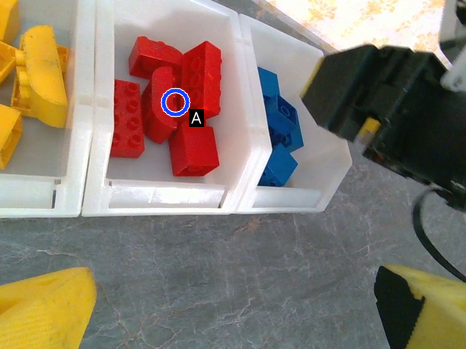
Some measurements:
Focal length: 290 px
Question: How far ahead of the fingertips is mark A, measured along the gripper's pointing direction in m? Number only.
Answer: 0.186

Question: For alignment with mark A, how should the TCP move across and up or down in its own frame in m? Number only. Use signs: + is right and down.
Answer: (-0.052, -0.020)

